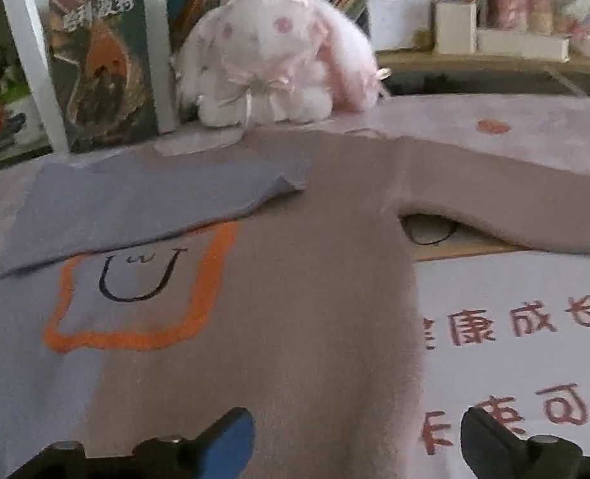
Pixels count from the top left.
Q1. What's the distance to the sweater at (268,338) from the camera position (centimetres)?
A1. About 26.2 cm

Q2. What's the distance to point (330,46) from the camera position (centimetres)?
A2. About 48.2 cm

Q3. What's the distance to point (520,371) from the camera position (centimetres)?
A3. About 22.3 cm

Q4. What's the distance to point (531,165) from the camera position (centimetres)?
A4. About 37.9 cm

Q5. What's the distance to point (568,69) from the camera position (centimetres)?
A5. About 53.1 cm

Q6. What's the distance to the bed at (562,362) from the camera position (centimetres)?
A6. About 22.1 cm

